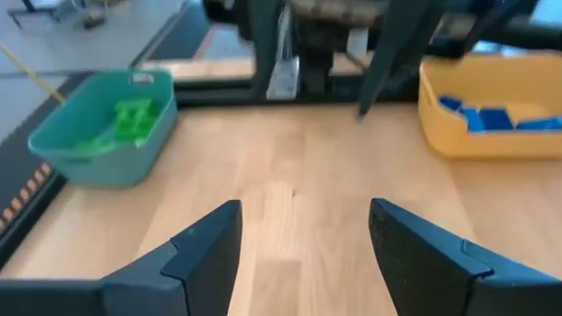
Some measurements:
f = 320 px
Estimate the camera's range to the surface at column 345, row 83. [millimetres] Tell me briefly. About 547 mm from the camera.
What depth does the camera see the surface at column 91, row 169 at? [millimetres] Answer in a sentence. It's roughly 401 mm from the lens.
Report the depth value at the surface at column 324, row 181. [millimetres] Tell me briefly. Close to 415 mm.
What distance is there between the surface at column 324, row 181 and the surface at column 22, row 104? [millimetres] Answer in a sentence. The distance is about 2808 mm.
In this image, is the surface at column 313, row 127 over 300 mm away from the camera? Yes.
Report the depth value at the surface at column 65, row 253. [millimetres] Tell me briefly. Close to 367 mm.
